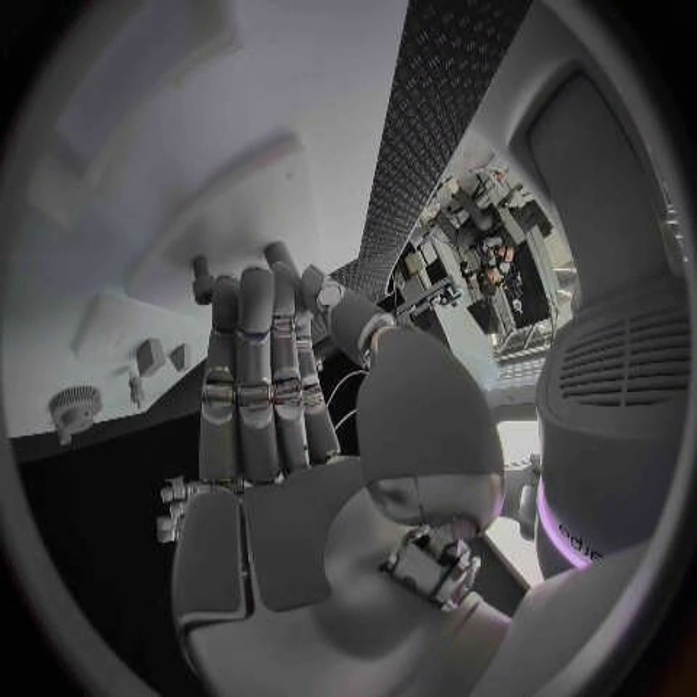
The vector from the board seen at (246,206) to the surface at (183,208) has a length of 3.1 centimetres.
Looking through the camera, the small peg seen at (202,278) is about 8.3 centimetres away.
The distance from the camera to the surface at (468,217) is 194.9 centimetres.
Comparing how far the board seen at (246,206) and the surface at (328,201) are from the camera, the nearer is the board seen at (246,206).
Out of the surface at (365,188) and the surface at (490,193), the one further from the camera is the surface at (490,193).
